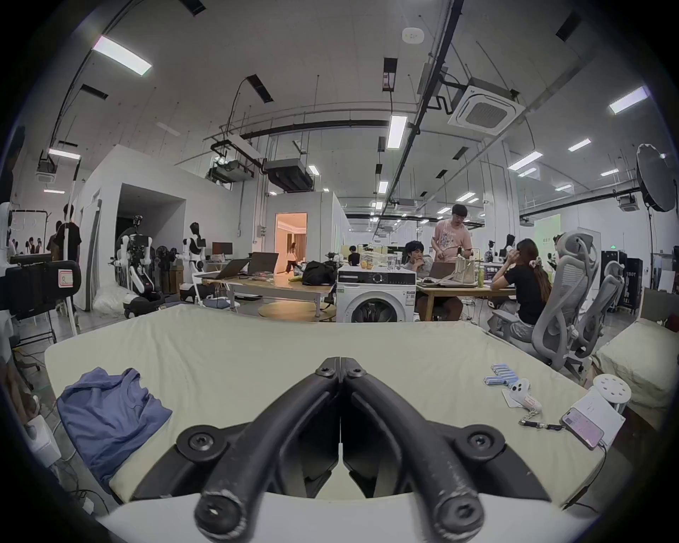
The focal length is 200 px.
- Tell which is farther away: point 468,379 or point 451,419. Answer in JSON.
- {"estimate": "point 468,379"}
- From where the camera is, is point 361,156 the more distant one compared to point 192,411? Answer in JSON.
- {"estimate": true}
- Which is nearest the camera out of point 390,296 and point 306,177? Answer in JSON.
- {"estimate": "point 390,296"}
- What's the camera depth reading for point 312,283 (m)? A rough figure will do. Answer in JSON.
- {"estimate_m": 1.4}
